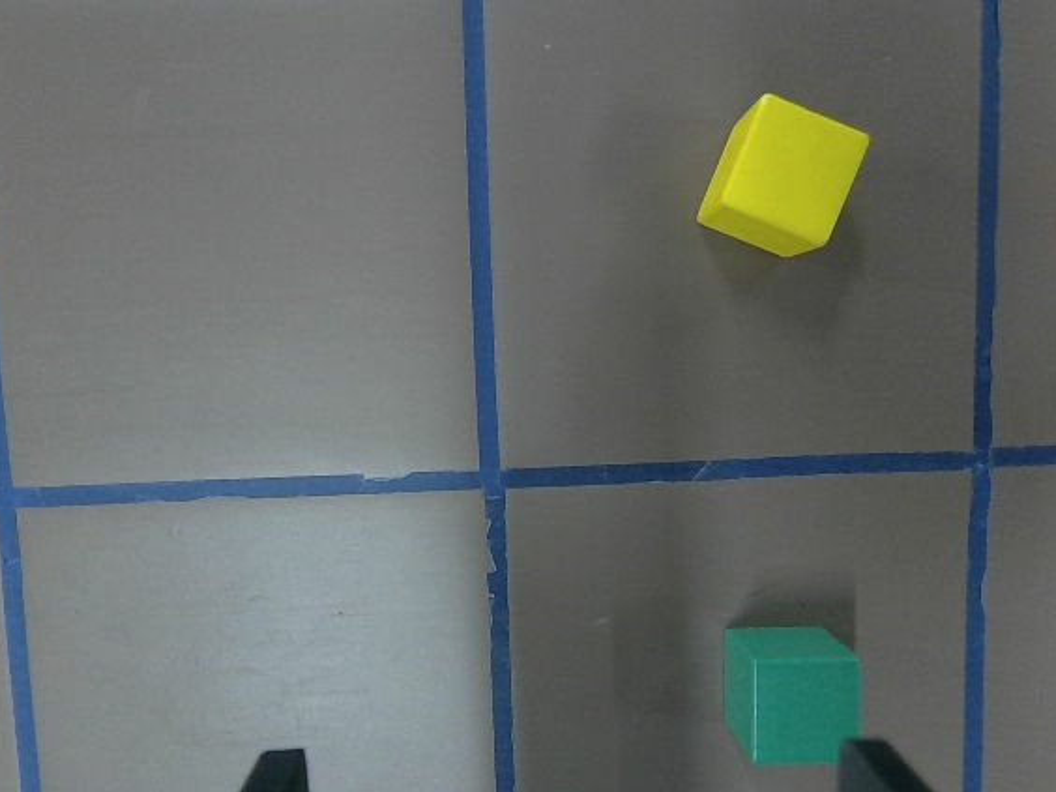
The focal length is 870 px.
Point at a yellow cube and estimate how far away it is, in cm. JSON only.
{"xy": [783, 173], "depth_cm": 36.3}
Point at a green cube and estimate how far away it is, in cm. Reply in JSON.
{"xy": [791, 693], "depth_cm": 38.9}
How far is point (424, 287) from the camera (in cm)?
41.7
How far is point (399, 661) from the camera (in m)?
0.437
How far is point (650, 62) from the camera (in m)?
0.407
